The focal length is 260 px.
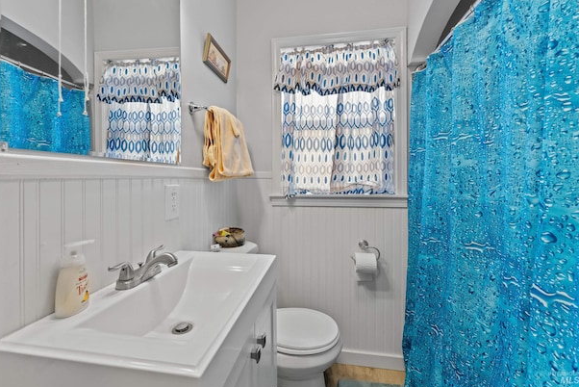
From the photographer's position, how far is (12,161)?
0.51m

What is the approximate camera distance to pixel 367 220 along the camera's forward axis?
1.74 meters

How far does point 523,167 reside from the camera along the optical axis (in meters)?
0.67

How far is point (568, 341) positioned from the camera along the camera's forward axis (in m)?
0.52

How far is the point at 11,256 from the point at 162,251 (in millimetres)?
518

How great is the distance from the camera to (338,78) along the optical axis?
172 cm

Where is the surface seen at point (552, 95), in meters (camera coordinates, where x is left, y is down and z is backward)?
(-0.55, -0.21, -0.56)

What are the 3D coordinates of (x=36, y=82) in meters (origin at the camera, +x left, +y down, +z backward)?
(0.59, -0.26, -0.60)

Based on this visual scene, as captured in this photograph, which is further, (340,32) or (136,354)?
(340,32)

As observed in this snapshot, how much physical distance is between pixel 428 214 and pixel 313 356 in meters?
0.88

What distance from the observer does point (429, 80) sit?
127cm

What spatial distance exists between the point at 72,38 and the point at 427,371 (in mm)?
1864

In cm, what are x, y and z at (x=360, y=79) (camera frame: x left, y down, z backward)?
(-46, -74, -169)

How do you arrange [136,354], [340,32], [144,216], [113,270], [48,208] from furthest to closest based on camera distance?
[340,32] > [144,216] > [113,270] > [48,208] > [136,354]

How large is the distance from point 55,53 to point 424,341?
1.78m

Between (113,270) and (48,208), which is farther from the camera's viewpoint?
(113,270)

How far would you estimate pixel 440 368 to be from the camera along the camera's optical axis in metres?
1.10

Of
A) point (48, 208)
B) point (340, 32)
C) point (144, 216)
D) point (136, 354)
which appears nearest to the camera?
point (136, 354)

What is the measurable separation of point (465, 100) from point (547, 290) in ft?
2.18

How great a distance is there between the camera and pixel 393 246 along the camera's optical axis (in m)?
1.72

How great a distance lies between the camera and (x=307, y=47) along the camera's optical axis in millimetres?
1806

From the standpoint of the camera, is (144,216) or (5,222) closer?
(5,222)

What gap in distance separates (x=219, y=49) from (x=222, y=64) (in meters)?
0.09
